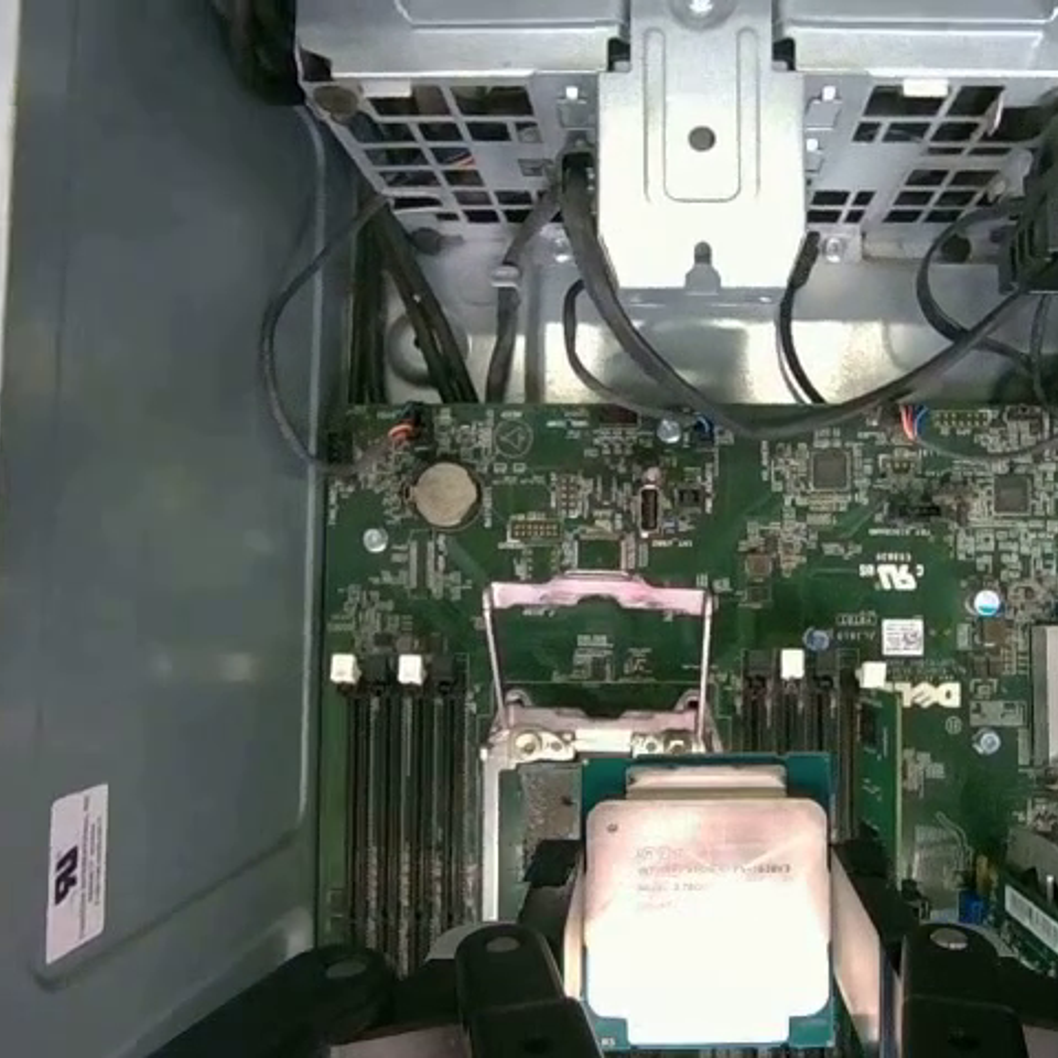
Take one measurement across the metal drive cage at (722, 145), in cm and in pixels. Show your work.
Physical span: about 18.9 cm
Edges: (347, 145), (1032, 145)
Span in pixels = 1032 - 347 = 685 px
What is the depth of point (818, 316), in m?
0.297
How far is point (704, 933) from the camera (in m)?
0.151
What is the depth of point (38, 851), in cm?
15.7
